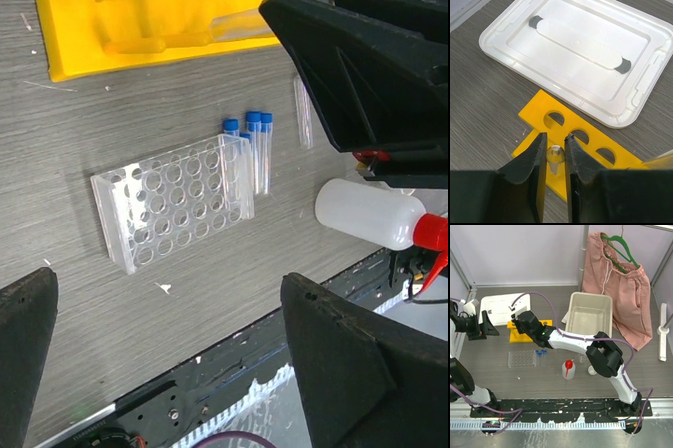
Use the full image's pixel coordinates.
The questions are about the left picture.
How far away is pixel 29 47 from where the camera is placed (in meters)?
0.245

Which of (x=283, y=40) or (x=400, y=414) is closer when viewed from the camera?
(x=400, y=414)

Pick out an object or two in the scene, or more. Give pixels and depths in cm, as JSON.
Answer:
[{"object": "grid rack", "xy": [176, 198], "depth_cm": 34.8}, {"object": "bottle", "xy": [377, 213], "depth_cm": 43.8}]

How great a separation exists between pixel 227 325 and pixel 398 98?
1.100 feet

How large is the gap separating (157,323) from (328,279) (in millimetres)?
277

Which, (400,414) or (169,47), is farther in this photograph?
(169,47)

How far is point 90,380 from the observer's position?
0.357m

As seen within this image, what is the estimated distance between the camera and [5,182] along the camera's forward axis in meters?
0.259

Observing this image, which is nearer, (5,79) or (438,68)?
(438,68)

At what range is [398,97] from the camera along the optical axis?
178mm

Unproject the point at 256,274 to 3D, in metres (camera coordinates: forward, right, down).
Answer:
(0.466, 0.035, 0.058)

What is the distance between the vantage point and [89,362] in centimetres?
35.0

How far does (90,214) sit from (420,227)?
0.316 metres

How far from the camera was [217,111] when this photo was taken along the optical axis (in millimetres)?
361

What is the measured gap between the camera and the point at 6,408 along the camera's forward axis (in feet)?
0.317

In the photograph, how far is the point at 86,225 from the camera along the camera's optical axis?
0.309 meters

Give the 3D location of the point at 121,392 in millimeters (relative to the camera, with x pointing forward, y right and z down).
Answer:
(387, -101, 167)

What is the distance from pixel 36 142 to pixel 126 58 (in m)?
0.086
